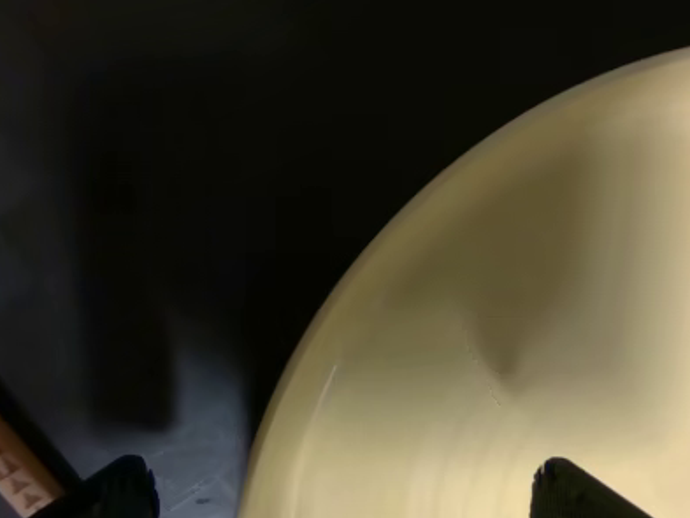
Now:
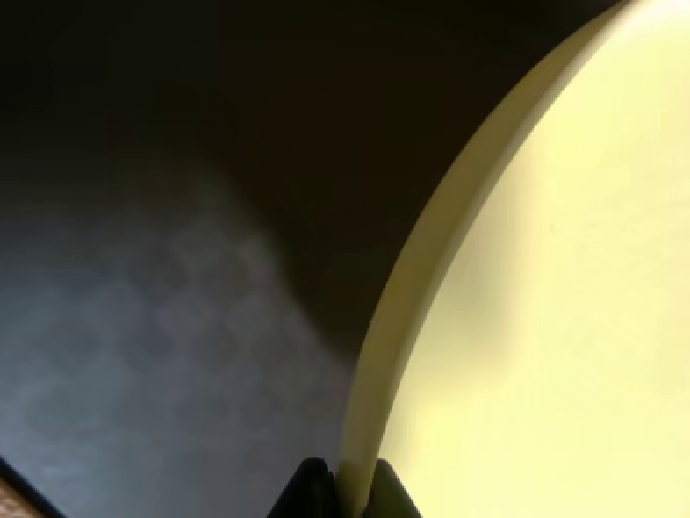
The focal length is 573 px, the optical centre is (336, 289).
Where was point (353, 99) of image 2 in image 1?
[545, 76]
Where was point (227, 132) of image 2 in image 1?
[369, 128]
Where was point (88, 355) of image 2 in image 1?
[203, 405]
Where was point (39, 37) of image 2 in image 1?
[147, 29]
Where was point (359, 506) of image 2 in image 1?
on the gripper
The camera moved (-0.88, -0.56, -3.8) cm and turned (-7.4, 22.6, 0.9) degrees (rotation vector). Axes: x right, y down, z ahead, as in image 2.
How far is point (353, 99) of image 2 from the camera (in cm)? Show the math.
Match in image 1: (545, 76)
Lens distortion: small
Corrected for the turn = (545, 76) rotated by (7.4, -22.6, -0.9) degrees = (311, 1)
Parallax in y = 1 - 99 = -98 px
Pixels from centre = 1 - 289 = -288 px
Depth = (focal length · move down - pixels from centre · move ahead) / parallax = (573 · (-0.56) - (-288) · (-3.8)) / (-98) = (-320.88 - 1094.4) / (-98) = -1415.28 / (-98) = 14.4 cm
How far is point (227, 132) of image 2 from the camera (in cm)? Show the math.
Match in image 1: (369, 128)
Lens distortion: small
Corrected for the turn = (369, 128) rotated by (7.4, -22.6, -0.9) degrees = (127, 32)
Parallax in x = 127 - 227 = -100 px
Pixels from centre = 127 - 336 = -209 px
Depth = (focal length · move right - pixels from centre · move ahead) / parallax = (573 · (-0.88) - (-209) · (-3.8)) / (-100) = (-504.24 - 794.2) / (-100) = -1298.44 / (-100) = 13.0 cm
